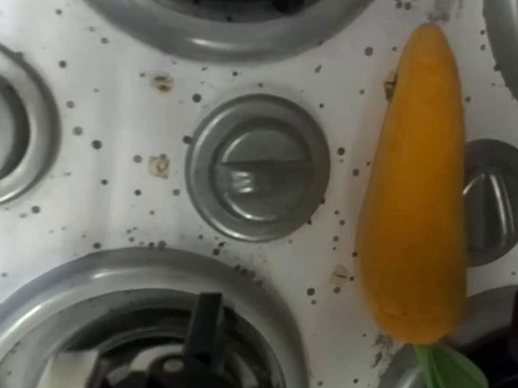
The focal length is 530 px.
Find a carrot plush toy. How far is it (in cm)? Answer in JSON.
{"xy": [418, 192], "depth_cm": 20.2}
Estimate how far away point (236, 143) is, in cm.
19.9
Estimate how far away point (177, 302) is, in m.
0.20
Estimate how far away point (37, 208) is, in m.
0.19
